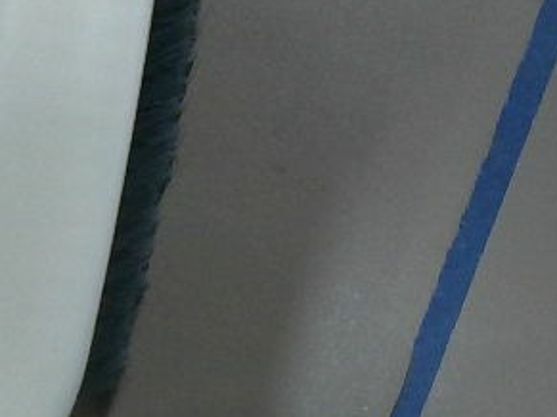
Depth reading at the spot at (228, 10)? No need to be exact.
267 mm
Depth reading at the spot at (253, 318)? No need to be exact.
287 mm
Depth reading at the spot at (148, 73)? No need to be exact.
274 mm
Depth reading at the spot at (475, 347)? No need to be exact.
276 mm
